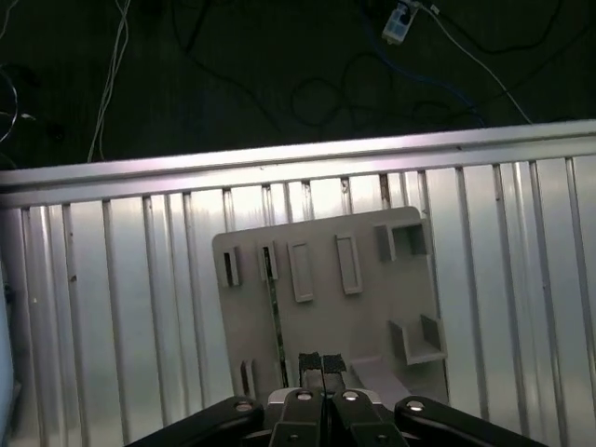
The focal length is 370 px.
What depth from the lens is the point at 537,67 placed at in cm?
126.5

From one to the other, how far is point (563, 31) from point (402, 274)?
1.43 meters

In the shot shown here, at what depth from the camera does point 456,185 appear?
0.38 m

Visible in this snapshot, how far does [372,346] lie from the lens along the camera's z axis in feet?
1.19

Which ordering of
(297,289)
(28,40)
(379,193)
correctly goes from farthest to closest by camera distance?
(28,40), (379,193), (297,289)

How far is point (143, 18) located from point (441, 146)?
1.23 metres

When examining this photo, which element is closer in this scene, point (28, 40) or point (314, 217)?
point (314, 217)

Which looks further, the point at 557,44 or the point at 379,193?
the point at 557,44

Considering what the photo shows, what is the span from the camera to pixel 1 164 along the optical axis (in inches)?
46.39

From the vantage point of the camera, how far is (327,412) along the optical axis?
11.7 cm

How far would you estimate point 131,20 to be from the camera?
121.5 cm

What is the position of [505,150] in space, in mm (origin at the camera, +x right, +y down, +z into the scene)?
(216, -81, 380)

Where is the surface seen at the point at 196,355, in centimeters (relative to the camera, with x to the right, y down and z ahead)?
(-10.0, 12.6, 36.2)

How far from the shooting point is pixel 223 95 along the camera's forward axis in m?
1.21

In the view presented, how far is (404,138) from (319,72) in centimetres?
95.2

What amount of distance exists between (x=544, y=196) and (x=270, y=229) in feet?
0.94

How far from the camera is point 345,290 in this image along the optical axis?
35.2cm

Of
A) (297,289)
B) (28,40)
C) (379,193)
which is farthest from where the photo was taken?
(28,40)

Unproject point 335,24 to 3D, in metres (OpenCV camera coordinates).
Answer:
(0.128, -0.685, 1.232)

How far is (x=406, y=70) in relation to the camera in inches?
48.79

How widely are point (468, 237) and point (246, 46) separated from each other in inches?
43.22

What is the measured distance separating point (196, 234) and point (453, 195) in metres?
0.26
